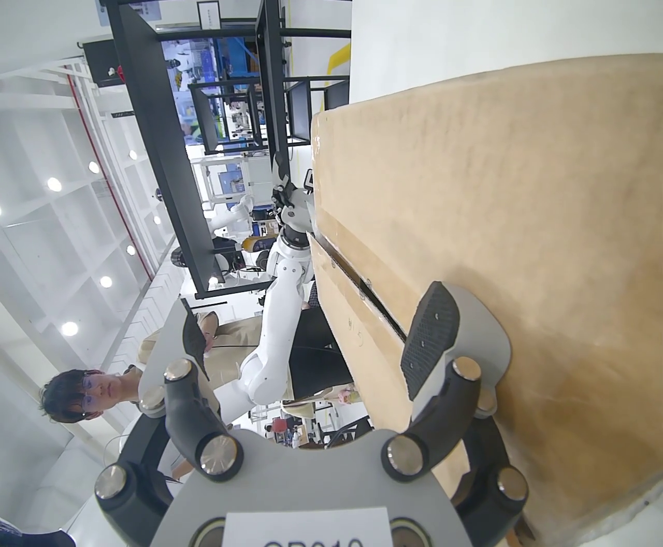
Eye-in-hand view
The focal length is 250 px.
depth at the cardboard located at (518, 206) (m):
0.064
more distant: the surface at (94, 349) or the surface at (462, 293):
surface at (94, 349)
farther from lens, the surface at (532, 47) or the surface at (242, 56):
surface at (242, 56)
